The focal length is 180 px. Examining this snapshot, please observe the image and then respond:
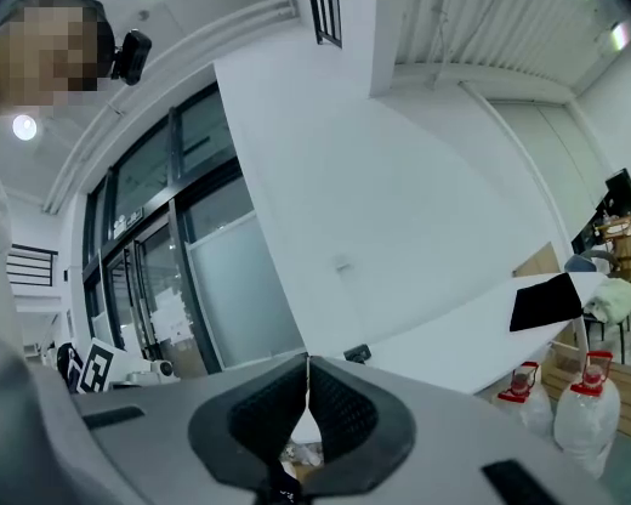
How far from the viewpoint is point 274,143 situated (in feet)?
4.158

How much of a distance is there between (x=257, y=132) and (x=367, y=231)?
1158 millimetres

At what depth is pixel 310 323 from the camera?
1008 mm

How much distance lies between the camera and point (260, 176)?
1229 millimetres

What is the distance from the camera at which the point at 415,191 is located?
42.79 inches

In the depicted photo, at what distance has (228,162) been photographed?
5.239 feet

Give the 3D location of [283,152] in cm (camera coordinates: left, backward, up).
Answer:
(22.7, -124.3, 72.9)

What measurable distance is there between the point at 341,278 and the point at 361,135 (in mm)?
1023

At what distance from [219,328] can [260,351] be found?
17.45 inches

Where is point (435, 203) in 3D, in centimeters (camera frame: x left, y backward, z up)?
(-76.7, -105.9, 32.6)

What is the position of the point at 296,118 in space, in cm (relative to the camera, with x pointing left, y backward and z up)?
(14.1, -129.2, 106.8)

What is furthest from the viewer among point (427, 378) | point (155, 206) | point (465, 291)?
point (155, 206)

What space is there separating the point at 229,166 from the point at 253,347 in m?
1.700

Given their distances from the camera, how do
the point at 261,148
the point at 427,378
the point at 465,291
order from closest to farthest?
the point at 427,378
the point at 465,291
the point at 261,148

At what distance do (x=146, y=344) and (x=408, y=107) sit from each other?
11.006 ft

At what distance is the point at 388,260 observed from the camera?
3.381 feet

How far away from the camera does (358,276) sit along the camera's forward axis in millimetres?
1035

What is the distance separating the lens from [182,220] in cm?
168.1

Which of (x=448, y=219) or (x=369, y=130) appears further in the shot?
(x=369, y=130)

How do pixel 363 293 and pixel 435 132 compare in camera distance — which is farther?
pixel 435 132

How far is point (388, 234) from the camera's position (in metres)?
1.057

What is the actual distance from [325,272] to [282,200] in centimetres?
54.5

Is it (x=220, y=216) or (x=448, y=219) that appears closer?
(x=448, y=219)
